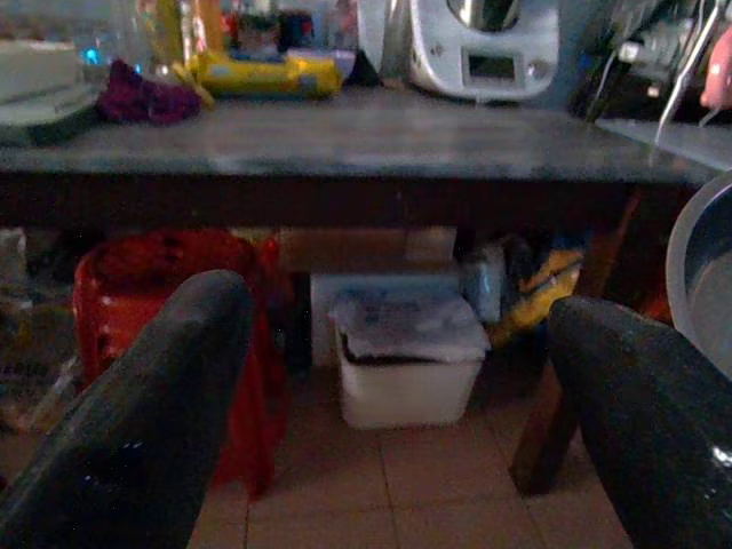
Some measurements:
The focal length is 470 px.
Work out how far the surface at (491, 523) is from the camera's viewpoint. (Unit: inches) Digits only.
35.0

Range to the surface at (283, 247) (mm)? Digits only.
1040

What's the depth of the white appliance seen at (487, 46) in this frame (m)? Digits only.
0.851

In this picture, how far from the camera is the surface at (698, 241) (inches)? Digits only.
7.4

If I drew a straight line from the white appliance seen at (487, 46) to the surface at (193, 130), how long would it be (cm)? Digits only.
57.7

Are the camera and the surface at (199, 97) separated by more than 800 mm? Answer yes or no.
no

